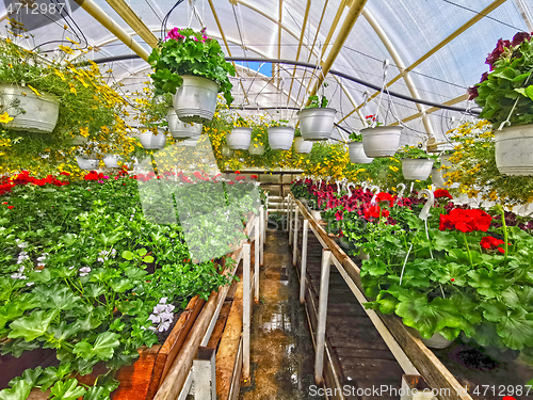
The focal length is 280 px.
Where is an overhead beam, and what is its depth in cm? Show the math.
Location: (399, 66)
Opposite edges: (366, 9), (434, 132)
Size in the image = √((434 - 366)² + (132 - 9)²) = 141 px
Physical size ≈ 167.6 cm
Depth = focal length × physical size / size in the image = 280 × 167.6 / 141 = 332.8 cm
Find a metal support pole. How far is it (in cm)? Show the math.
Location: (245, 309)
Opposite edges: (245, 379), (246, 243)
Size in the image = √((246 - 245)² + (379 - 243)²) = 136 px
Physical size ≈ 82.3 cm
Depth = focal length × physical size / size in the image = 280 × 82.3 / 136 = 169.4 cm
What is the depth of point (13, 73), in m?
1.058
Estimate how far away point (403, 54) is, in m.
3.411
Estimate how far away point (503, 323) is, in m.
0.805
